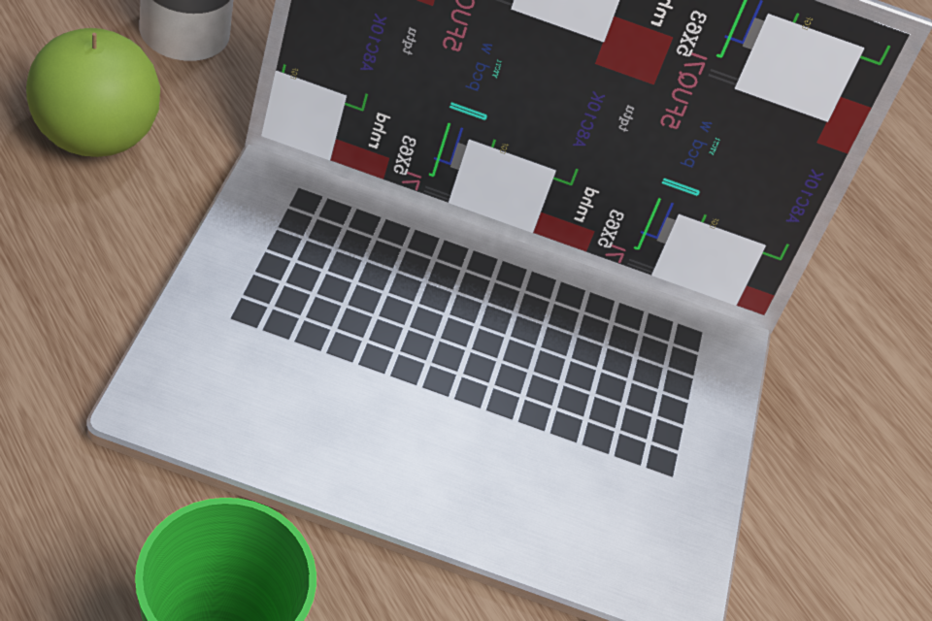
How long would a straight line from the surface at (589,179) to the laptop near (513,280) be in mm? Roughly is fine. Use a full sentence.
Measured point to point, the surface at (589,179) and the laptop near (513,280) are 77 millimeters apart.
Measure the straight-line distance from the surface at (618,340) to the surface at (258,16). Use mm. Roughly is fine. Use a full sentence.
The direct distance between the surface at (618,340) and the surface at (258,16) works out to 348 millimeters.
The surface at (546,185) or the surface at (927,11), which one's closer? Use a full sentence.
In this photo, of the surface at (927,11) and the surface at (546,185), the one closer to the camera is the surface at (546,185).
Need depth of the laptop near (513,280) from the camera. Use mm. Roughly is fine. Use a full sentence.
From the lens, the laptop near (513,280) is about 816 millimeters away.
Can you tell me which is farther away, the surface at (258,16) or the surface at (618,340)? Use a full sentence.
Comparing the surface at (258,16) with the surface at (618,340), the object at greater depth is the surface at (258,16).
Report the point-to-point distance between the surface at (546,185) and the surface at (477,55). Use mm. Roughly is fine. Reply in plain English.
Straight-line distance, the surface at (546,185) to the surface at (477,55): 91 millimeters.
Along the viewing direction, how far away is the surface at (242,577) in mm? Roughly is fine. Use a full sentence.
The surface at (242,577) lies at roughly 623 millimeters from the camera.
